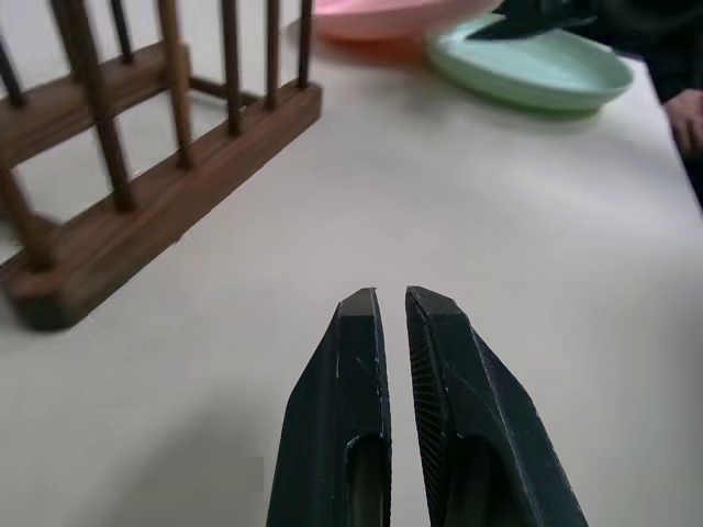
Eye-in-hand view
1. Compute the depth of the surface at (126, 79) in camera coordinates.
a. 10.2 inches
b. 22.3 inches
a
2. The surface at (225, 183) is less than 10 inches from camera, true?
a. No
b. Yes
b
3. In terms of distance from the camera, by what margin does the surface at (317, 114) exceed the surface at (441, 362)?
a. 8.5 inches
b. 3.9 inches
c. 40.2 inches
d. 18.5 inches
a
4. For the surface at (261, 176) and the surface at (66, 291), how much farther from the camera is the first?
a. 6.4 inches
b. 3.4 inches
c. 22.8 inches
d. 12.1 inches
b
